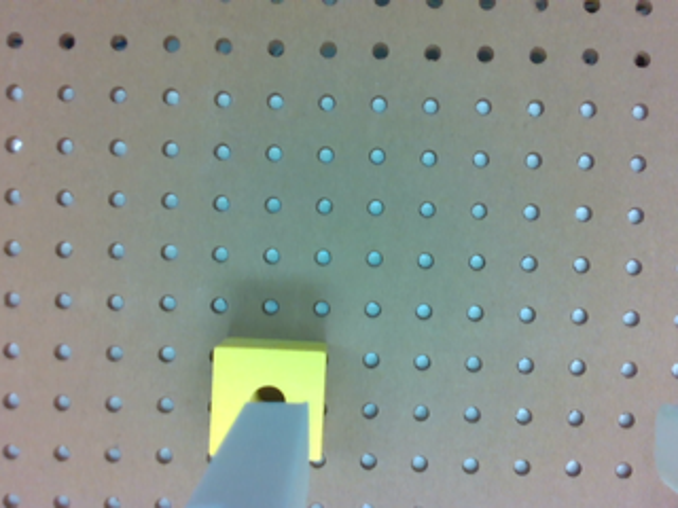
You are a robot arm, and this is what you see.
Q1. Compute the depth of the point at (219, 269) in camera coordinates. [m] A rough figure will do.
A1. 0.32 m

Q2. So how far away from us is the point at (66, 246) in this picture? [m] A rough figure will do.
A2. 0.33 m

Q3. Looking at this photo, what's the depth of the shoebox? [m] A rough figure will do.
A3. not in this picture

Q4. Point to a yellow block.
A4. (265, 384)

